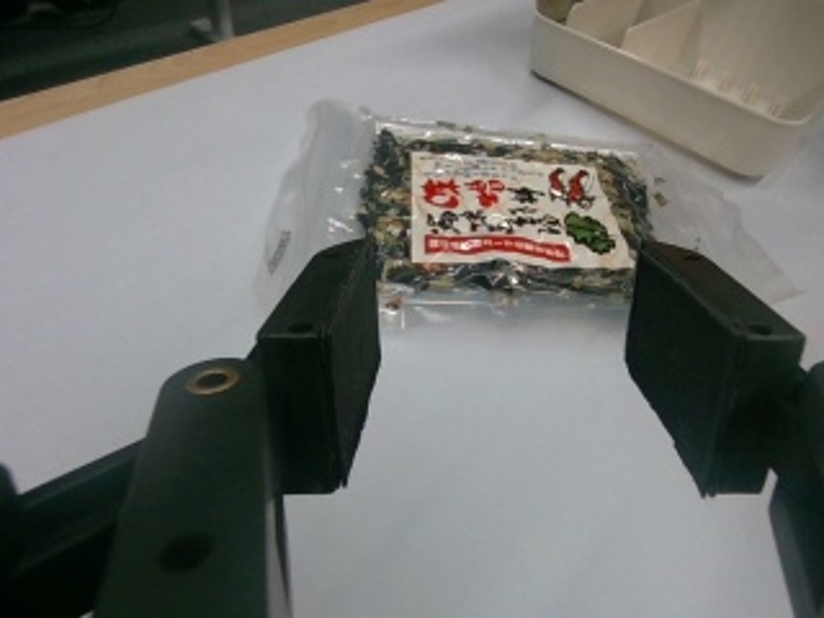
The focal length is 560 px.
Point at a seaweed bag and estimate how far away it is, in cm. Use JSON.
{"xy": [505, 215], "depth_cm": 31.4}
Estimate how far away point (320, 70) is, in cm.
42.7
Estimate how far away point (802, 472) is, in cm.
7.1
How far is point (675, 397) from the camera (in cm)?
9.2
